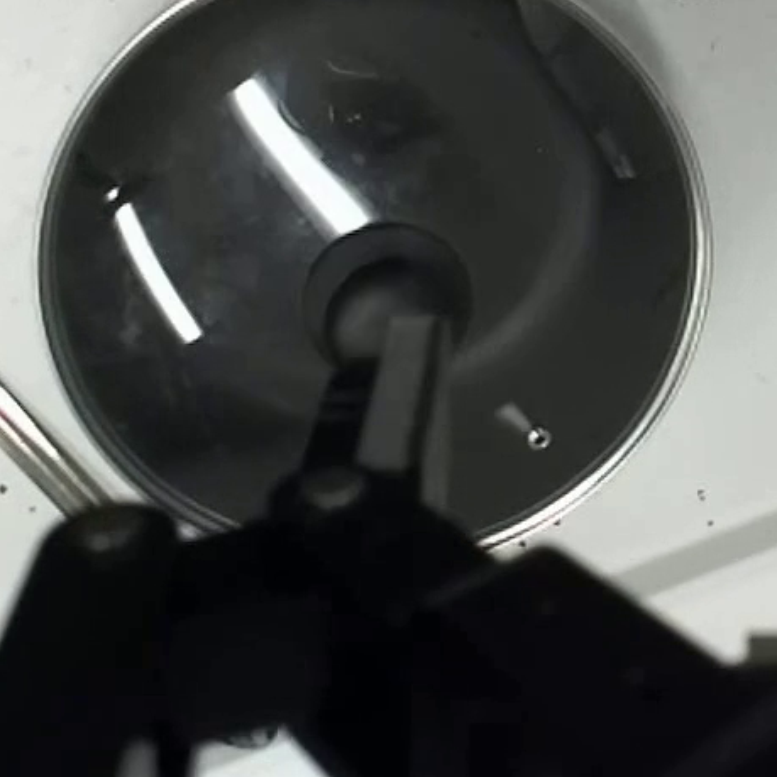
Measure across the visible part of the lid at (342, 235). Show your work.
Physical size ~ 25.5 cm
Edges: (45, 221), (698, 252)
Apparent size = sqrt((698 - 45)**2 + (252 - 221)**2) = 654 px
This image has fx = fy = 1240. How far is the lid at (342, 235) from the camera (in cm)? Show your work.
Distance from the camera = focal length * physical size / apparent size = 1240 * 25.5 / 654 = 48.3 cm
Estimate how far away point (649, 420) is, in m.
0.480
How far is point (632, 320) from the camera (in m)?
0.502
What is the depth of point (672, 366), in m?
0.479
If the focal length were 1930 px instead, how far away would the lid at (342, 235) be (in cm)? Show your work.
Distance from the camera = focal length * physical size / apparent size = 1930 * 25.5 / 654 = 75.3 cm
